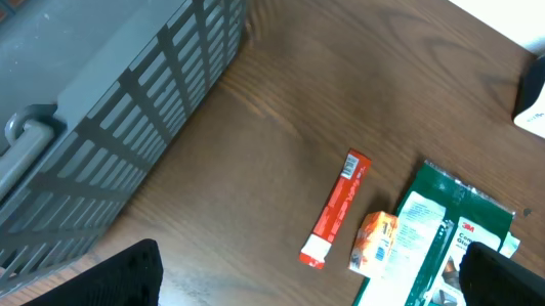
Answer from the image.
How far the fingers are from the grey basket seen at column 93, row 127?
approximately 17.7 cm
